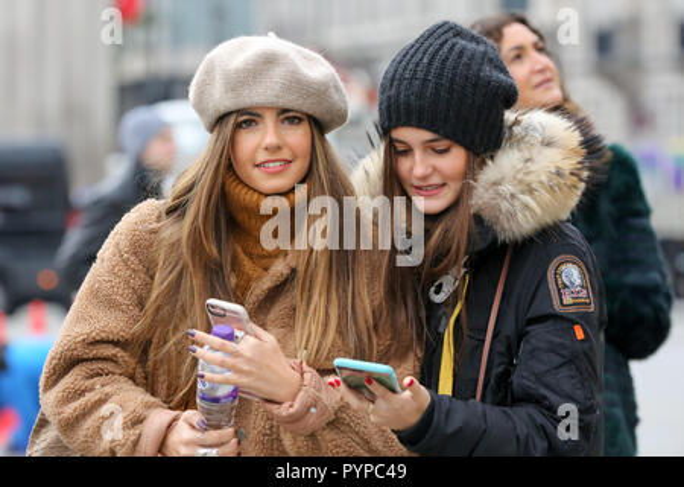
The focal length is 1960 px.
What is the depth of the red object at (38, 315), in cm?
1470.3
